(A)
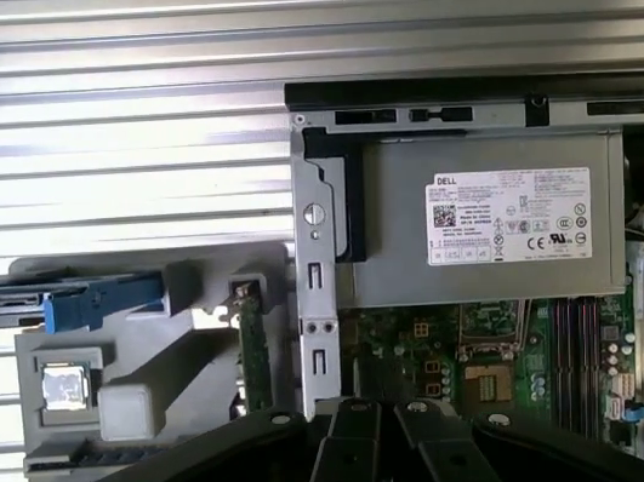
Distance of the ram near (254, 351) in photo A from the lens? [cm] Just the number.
32.0
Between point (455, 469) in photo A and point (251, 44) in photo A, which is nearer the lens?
point (455, 469) in photo A
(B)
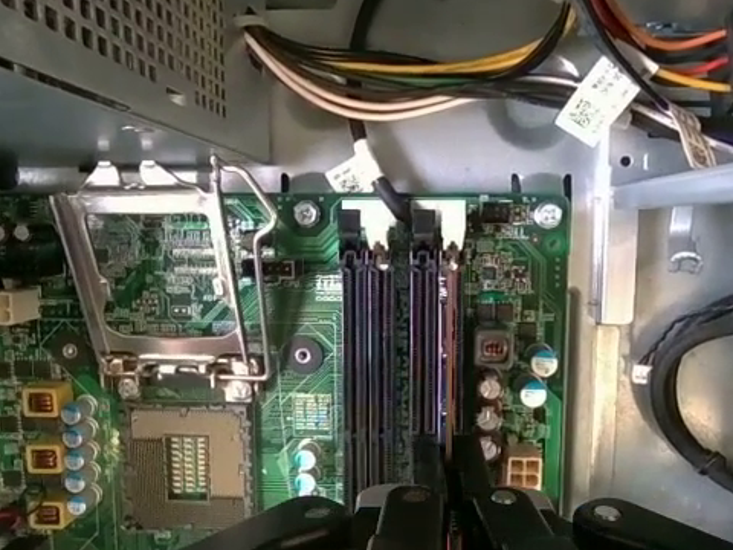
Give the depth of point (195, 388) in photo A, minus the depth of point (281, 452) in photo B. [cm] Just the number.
18.7
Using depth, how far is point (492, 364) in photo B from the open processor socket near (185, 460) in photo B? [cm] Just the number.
10.2
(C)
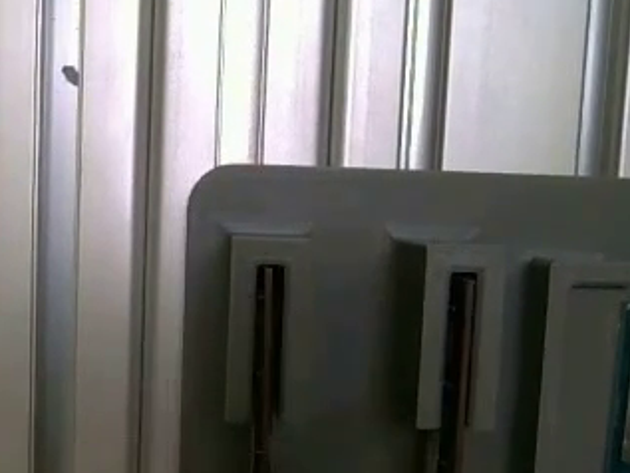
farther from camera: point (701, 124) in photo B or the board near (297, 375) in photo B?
board near (297, 375) in photo B
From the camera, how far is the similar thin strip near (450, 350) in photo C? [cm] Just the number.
15.0
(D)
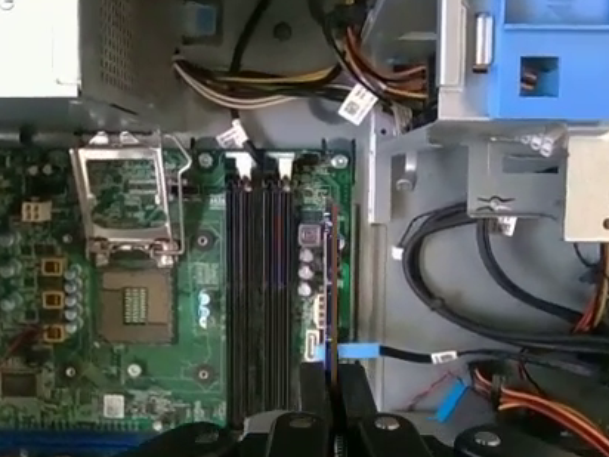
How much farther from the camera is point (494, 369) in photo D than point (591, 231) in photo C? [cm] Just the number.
15.7
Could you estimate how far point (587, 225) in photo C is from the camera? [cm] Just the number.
17.2
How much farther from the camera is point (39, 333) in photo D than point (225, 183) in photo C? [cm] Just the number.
15.8
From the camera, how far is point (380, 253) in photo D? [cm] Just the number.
33.2
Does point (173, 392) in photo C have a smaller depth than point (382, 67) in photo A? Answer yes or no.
yes
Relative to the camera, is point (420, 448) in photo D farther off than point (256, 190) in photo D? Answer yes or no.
no
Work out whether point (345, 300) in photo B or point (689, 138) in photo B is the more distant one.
point (345, 300) in photo B
